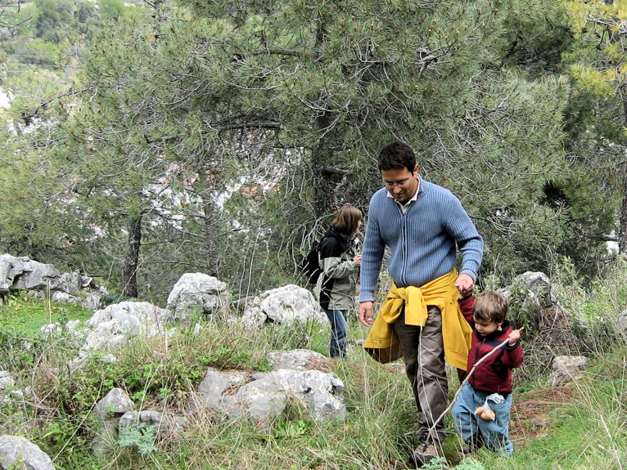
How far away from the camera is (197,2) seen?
9369mm

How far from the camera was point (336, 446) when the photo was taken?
428cm

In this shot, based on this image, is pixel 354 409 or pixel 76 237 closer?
pixel 354 409

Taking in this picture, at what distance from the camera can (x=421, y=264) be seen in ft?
13.4

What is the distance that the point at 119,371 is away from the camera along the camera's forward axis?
457 centimetres

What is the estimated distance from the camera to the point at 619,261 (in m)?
7.06

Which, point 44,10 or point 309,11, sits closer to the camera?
point 309,11

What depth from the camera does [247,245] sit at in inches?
444

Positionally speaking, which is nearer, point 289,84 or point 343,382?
point 343,382

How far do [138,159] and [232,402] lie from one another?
5706 mm

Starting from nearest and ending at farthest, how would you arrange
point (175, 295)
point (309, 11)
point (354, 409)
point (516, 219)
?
point (354, 409), point (175, 295), point (309, 11), point (516, 219)

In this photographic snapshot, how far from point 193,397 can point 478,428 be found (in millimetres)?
1743

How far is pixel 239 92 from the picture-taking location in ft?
31.6

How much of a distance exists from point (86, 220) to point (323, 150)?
26.4ft

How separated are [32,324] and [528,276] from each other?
279 inches

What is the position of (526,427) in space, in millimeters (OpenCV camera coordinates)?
(1327, 1203, 4505)

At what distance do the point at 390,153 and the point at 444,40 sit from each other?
4707 millimetres

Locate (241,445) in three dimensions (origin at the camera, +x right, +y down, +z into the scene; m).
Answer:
(-0.42, 1.24, 4.29)

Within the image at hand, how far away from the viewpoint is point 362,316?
428cm

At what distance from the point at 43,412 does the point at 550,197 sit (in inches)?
533

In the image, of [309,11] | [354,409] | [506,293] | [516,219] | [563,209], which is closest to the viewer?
[354,409]

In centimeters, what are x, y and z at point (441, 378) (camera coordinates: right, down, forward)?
(72, 81, 408)

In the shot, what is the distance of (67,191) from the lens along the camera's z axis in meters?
12.1
